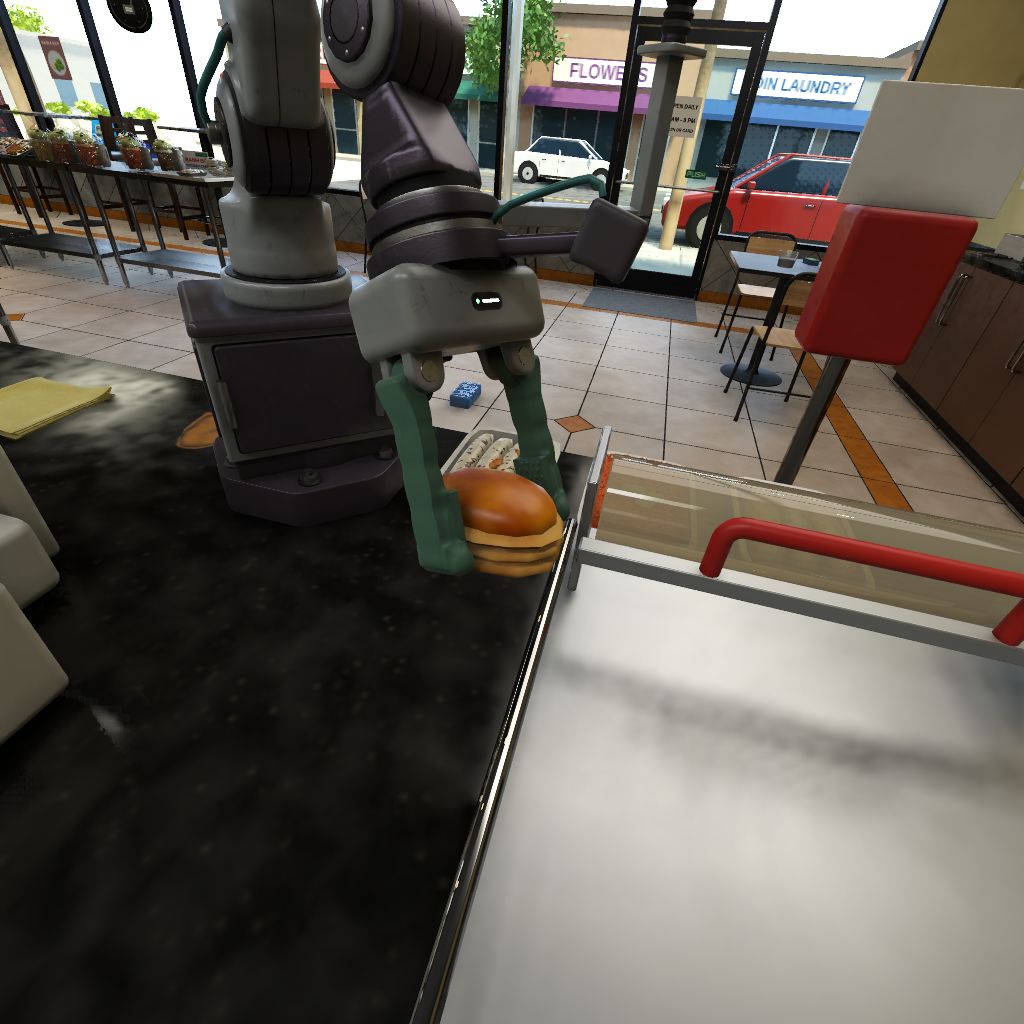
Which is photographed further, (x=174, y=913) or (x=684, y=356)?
(x=684, y=356)

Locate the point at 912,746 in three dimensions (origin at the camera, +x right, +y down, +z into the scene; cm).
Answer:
(26.6, 15.6, 34.1)

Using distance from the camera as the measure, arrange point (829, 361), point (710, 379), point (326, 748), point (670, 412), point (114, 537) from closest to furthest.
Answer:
point (326, 748)
point (114, 537)
point (829, 361)
point (670, 412)
point (710, 379)

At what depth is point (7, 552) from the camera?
0.410m

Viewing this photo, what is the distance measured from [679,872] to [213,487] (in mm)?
608

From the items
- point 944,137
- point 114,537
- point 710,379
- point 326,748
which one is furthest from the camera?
point 710,379

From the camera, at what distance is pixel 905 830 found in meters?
0.297

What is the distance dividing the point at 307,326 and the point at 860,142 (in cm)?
91.4

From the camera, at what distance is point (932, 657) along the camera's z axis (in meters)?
0.406

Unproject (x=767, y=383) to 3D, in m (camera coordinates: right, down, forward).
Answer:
(1.802, -0.906, 3.617)

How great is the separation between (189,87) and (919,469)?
7891 mm

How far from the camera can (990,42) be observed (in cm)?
402.0

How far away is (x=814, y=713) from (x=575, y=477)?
0.410m

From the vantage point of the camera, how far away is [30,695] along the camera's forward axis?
35.2 centimetres

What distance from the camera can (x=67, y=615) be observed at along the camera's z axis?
449mm

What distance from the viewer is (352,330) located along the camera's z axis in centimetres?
51.9

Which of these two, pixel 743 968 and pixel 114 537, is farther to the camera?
pixel 114 537

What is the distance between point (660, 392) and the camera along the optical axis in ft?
11.016

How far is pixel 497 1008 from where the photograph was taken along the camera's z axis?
22.3cm

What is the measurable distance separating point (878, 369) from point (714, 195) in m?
2.373

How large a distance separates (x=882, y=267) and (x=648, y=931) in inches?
40.55

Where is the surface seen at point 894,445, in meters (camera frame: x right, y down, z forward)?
(2.217, -0.385, 2.973)

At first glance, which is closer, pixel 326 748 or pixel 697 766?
pixel 697 766
